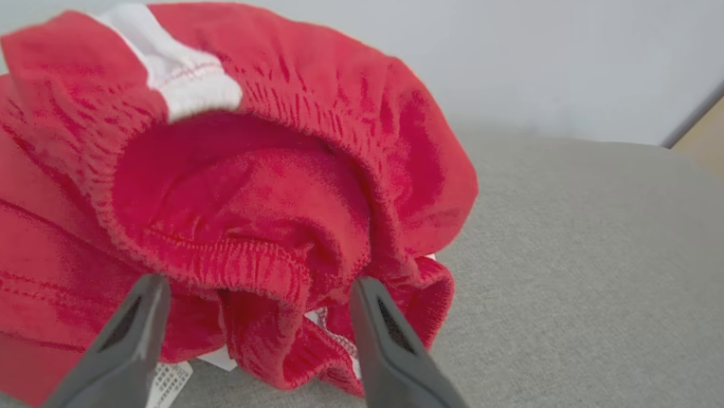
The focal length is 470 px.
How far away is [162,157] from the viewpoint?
0.340 feet

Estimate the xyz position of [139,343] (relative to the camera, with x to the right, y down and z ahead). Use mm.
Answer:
(-41, 25, 78)

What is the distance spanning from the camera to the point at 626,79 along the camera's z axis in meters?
0.77

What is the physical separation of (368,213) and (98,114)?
6.6cm

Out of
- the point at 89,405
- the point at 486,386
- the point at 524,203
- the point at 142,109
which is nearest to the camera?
the point at 89,405

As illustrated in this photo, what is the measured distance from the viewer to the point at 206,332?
0.438 ft

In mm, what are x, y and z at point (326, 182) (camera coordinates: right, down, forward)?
(-9, -5, 113)

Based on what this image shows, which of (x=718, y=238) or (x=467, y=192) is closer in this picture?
(x=467, y=192)

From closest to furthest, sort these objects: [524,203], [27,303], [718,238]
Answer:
[27,303], [524,203], [718,238]

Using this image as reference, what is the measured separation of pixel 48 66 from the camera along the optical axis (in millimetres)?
91

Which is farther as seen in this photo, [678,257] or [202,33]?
[678,257]

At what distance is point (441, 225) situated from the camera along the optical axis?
13.7 cm

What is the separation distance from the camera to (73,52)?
0.09m

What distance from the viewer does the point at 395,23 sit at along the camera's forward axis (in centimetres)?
50.7

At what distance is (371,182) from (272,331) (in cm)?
4.8

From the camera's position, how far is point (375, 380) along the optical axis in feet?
0.28

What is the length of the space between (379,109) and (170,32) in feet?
0.17

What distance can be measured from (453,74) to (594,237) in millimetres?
291

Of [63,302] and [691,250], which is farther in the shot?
[691,250]

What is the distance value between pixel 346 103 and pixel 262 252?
41 millimetres

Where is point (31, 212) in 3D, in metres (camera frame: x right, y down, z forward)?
(-0.086, 0.001, 0.108)

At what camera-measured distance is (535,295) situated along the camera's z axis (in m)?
0.28

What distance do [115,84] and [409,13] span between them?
1.499 feet
